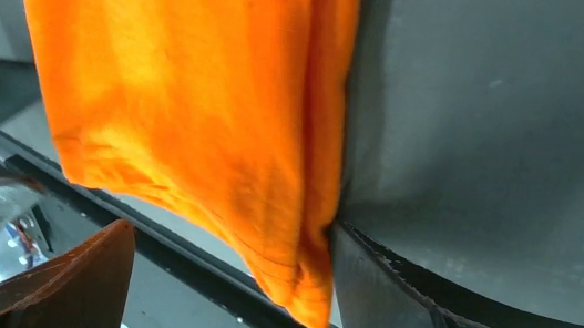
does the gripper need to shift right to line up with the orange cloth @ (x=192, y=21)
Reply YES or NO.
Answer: NO
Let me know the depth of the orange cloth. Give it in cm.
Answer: 12.4 centimeters
